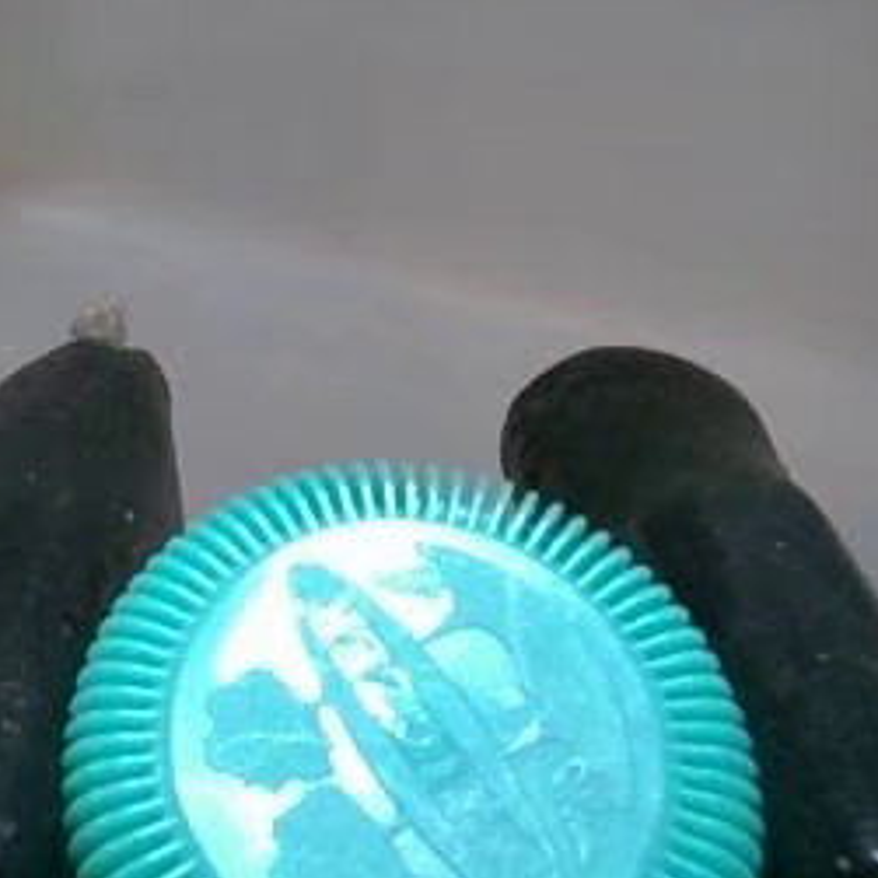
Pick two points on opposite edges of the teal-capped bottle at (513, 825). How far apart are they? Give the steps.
Physical span ≈ 3.0 cm
Opposite edges: (68, 825), (760, 825)
Span in pixels = 760 - 68 = 692 px
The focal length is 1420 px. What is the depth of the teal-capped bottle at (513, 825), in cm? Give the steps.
Depth = focal length * physical span / span in pixels = 1420 * 3.0 / 692 = 6.2 cm
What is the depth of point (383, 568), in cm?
6.6
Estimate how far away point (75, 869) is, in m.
0.06
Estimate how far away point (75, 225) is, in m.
0.22
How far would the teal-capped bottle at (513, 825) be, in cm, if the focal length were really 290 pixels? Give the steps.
Depth = focal length * physical span / span in pixels = 290 * 3.0 / 692 = 1.3 cm
